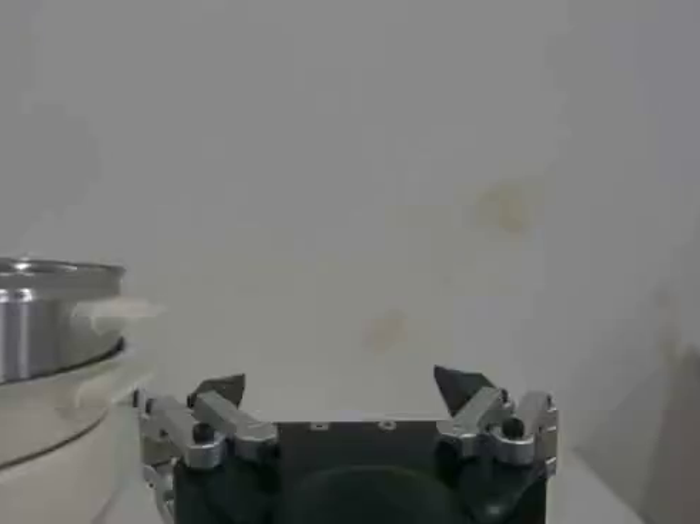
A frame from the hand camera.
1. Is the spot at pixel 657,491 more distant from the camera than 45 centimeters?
Yes.
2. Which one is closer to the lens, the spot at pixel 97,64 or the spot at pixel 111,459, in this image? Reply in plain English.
Comparing how far the spot at pixel 97,64 and the spot at pixel 111,459 are from the camera, the nearer is the spot at pixel 111,459.
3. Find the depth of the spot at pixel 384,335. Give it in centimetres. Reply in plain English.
The spot at pixel 384,335 appears at a camera distance of 63.4 centimeters.
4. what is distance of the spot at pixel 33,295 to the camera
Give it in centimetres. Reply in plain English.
The camera sees the spot at pixel 33,295 at a depth of 30.3 centimeters.
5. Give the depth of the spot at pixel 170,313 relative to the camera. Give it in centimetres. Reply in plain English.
From the lens, the spot at pixel 170,313 is about 65.7 centimeters away.
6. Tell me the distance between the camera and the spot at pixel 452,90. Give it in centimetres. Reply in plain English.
In this image, the depth of the spot at pixel 452,90 is roughly 61.6 centimeters.
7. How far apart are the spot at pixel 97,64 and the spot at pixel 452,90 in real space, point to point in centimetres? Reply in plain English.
The spot at pixel 452,90 lies at a distance from the spot at pixel 97,64 of about 50.4 centimeters.
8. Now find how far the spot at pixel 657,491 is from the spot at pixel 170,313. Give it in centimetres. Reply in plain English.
The distance of the spot at pixel 170,313 from the spot at pixel 657,491 is about 69.0 centimeters.
